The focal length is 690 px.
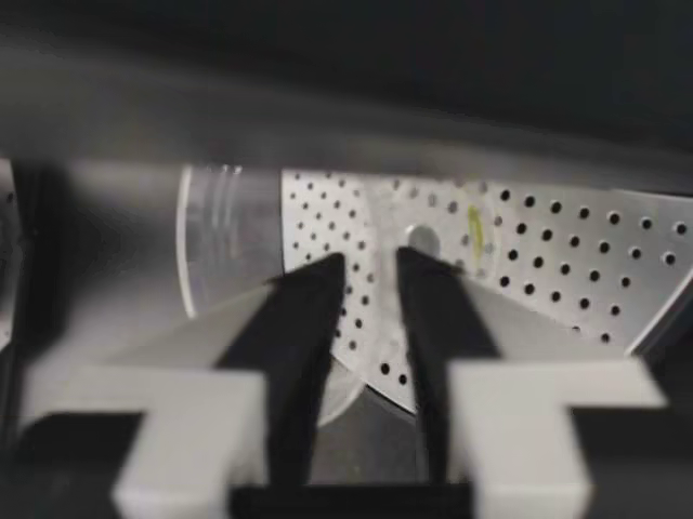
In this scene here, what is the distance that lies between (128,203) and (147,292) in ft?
0.207

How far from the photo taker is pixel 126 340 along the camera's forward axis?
1.459ft

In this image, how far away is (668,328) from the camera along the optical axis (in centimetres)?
19.2

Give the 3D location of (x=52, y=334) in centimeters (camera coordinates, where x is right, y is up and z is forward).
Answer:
(-22.0, -4.9, 52.1)

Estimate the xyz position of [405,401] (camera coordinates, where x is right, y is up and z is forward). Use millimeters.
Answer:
(22, -48, 249)

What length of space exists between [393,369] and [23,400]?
419mm

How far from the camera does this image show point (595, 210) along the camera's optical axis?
0.200 metres

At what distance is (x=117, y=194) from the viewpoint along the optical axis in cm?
45.7

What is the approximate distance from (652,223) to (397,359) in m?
0.101

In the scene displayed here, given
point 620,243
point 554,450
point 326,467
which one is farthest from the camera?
point 326,467

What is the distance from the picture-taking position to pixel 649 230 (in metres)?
0.189

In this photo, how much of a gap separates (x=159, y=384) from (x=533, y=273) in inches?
6.52

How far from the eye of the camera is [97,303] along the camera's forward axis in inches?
18.62

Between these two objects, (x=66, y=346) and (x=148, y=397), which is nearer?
(x=148, y=397)

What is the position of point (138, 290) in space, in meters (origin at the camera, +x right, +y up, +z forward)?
(-0.130, -0.013, 0.436)

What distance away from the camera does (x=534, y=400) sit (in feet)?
0.203

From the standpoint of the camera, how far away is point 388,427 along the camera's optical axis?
291 millimetres

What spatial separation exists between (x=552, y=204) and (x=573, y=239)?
0.012 metres

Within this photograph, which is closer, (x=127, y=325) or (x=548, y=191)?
(x=548, y=191)

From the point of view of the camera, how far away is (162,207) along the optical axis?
41.8cm

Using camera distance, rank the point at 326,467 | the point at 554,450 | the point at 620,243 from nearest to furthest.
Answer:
the point at 554,450, the point at 620,243, the point at 326,467

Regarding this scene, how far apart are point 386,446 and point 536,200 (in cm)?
13.0

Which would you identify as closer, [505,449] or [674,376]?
[505,449]
